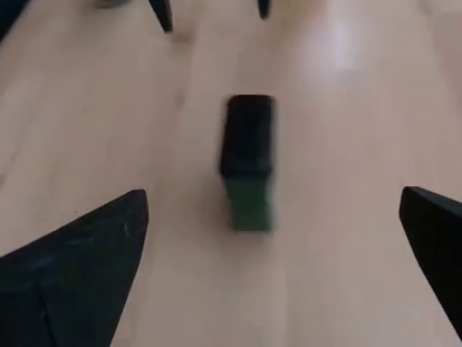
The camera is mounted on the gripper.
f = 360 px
Determine whether the gripper is lined up with the dark green blocky tin at pixel [246, 155] to a tolerance of 40 millimetres.
Yes
Along the line the hand is pointing, how far ahead of the fingertips does the dark green blocky tin at pixel [246, 155] lie? Tell me briefly.
89 millimetres in the pointing direction.
